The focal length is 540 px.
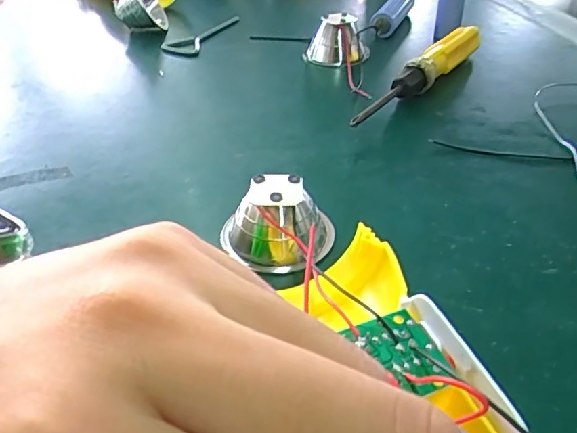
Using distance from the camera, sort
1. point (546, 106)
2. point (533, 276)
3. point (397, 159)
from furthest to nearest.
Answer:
point (546, 106) > point (397, 159) > point (533, 276)

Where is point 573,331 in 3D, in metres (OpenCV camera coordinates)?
(0.093, 0.037, 0.175)

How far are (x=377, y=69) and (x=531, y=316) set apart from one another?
21.1 centimetres

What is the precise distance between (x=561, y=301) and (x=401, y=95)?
0.153 m

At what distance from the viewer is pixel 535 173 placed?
9.88 inches

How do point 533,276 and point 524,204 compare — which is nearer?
point 533,276

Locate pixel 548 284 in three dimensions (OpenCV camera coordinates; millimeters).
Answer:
(93, 24, 193)

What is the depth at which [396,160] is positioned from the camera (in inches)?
10.31

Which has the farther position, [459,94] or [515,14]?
[515,14]

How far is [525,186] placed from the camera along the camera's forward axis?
242mm

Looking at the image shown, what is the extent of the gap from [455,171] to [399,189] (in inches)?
1.23

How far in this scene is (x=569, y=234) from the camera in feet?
0.707

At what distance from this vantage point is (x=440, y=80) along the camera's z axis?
0.328 m

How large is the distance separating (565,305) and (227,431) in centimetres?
15.5

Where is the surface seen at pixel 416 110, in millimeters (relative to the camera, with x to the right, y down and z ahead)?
(71, -59, 303)

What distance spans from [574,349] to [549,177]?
0.102 metres

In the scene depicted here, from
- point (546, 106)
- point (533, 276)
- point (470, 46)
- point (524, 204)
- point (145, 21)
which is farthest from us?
point (145, 21)

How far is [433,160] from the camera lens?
25.9 centimetres

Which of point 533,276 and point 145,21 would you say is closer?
point 533,276

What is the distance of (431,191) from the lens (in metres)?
0.239

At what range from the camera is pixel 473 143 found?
0.897ft

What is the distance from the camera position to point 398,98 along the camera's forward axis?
0.300 m

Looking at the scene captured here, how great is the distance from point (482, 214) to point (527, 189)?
1.20 inches
